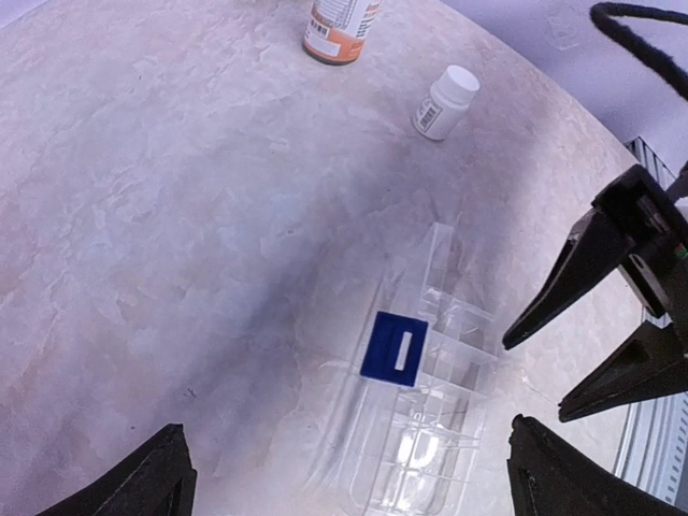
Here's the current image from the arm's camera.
(1) Before grasping the small white bottle near (445, 104), should you move the gripper right? Reply YES or NO.
Solution: YES.
(2) Along the direction of approach, how far does the small white bottle near (445, 104) lie ahead of the tips (mm)?
Solution: 224
(3) What is the Euclidean distance from the gripper fingertips to the lid near (457, 83) (mm)?
Solution: 249
